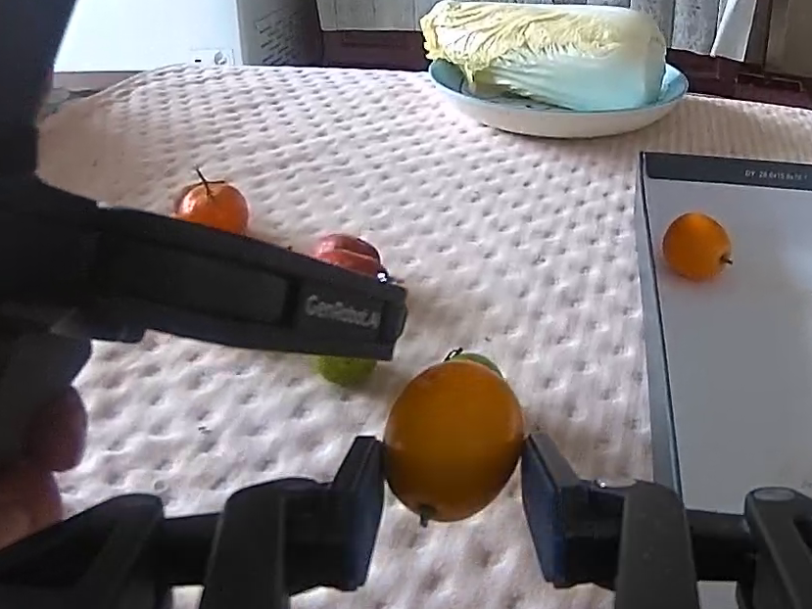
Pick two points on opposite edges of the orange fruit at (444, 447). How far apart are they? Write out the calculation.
True span ≈ 2.9 cm
Opposite edges: (396, 496), (507, 385)
Span in the image = sqrt((507 - 396)^2 + (496 - 385)^2) = 157 px
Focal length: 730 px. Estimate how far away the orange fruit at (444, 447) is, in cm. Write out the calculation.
Depth = focal length * true span / span in the image = 730 * 2.9 / 157 = 13.5 cm
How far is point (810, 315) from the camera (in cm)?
31.9
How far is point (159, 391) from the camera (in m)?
0.288
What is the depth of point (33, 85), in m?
0.101
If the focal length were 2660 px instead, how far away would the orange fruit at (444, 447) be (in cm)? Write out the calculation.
Depth = focal length * true span / span in the image = 2660 * 2.9 / 157 = 49.1 cm
